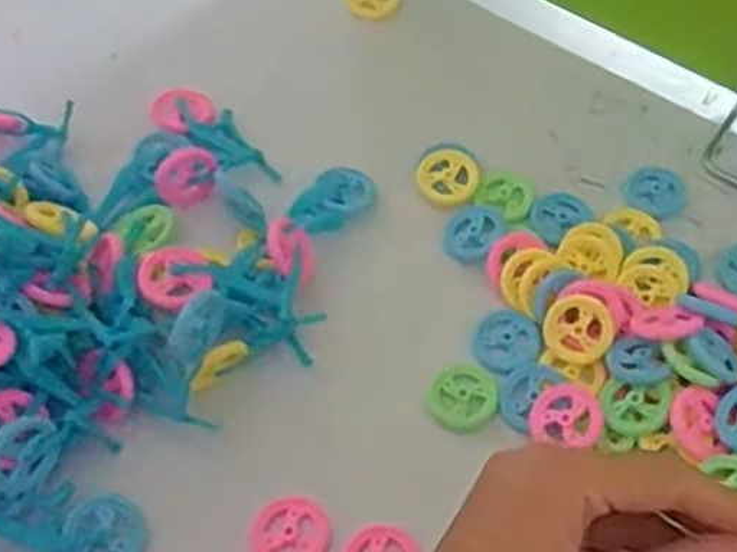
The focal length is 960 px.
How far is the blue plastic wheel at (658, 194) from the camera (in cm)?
46.6
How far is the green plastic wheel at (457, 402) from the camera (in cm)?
40.4
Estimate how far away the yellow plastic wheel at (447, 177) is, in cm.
46.2
